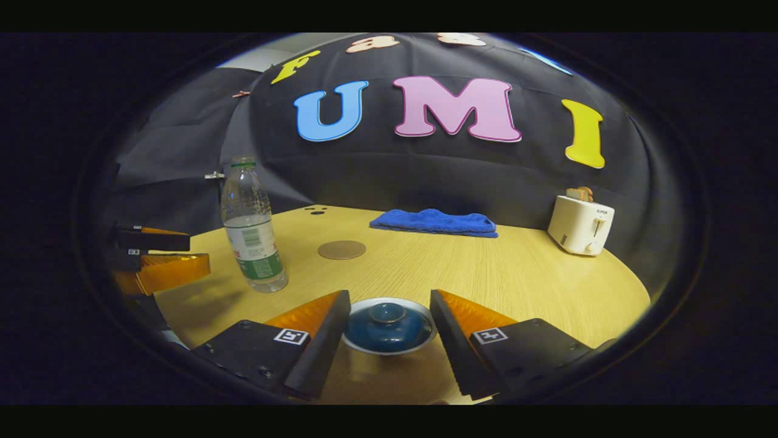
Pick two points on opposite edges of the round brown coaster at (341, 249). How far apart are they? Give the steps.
Physical size ≈ 10.8 cm
Opposite edges: (317, 250), (366, 250)
Size in pixels = 366 − 317 = 49 px
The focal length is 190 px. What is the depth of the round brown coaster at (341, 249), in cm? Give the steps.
Distance = focal length × physical size ÷ size in pixels = 190 × 10.8 ÷ 49 = 41.9 cm
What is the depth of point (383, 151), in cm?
60.4
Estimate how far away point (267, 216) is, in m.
0.220
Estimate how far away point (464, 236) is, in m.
0.491
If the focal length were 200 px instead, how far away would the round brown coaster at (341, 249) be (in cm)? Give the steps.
Distance = focal length × physical size ÷ size in pixels = 200 × 10.8 ÷ 49 = 44.1 cm
